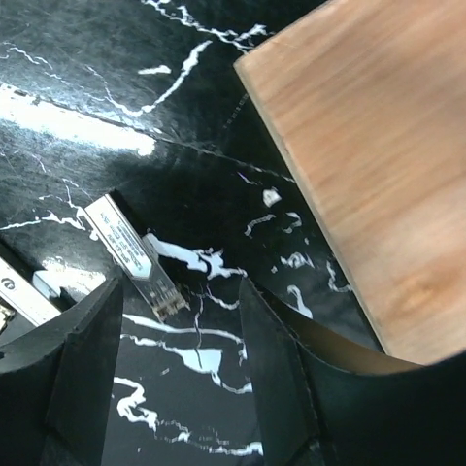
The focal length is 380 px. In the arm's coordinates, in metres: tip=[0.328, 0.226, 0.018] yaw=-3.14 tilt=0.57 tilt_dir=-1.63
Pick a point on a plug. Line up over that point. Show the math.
Plug: pixel (134, 254)
Where the gripper would land: (179, 275)
Offset right in the picture ≈ -0.017 m
Offset up in the picture ≈ 0.012 m
Picture right, in the arm's axes = (cos(yaw), sin(yaw)) = (cos(-3.14), sin(-3.14)) = (-1.000, -0.002)
Picture up, in the arm's axes = (-sin(yaw), cos(yaw)) = (0.002, -1.000)
Move = offset right × picture right + offset up × picture up = -0.017 × (-1.000, -0.002) + 0.012 × (0.002, -1.000) = (0.017, -0.012) m
Goal = tip + move = (0.328, 0.226) + (0.017, -0.012) = (0.345, 0.214) m
Length of the move = √(0.017² + (-0.012)²) = 0.021 m
Already lined up (within 0.02 m)? 0.021 ≥ 0.02, so no
